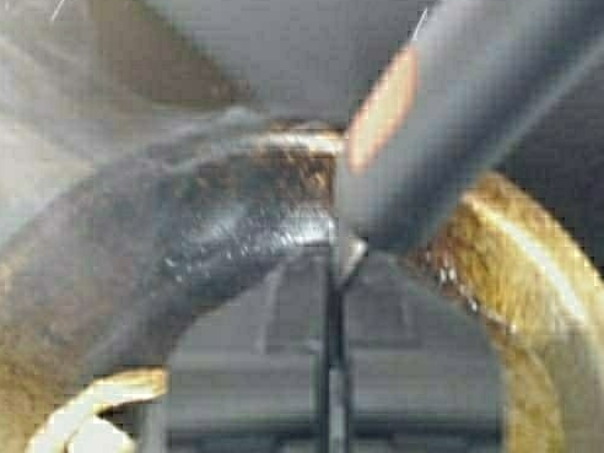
From the lens, point (150,92) is about 29 centimeters away.
Point (171,68) lies at roughly 29 centimeters from the camera.
From point (171,68) to point (6,21) it is 11 centimeters.
Between point (52,43) and point (203,71), the object deeper in the scene is point (52,43).
The distance between the lens and point (6,106) is 33 centimeters.
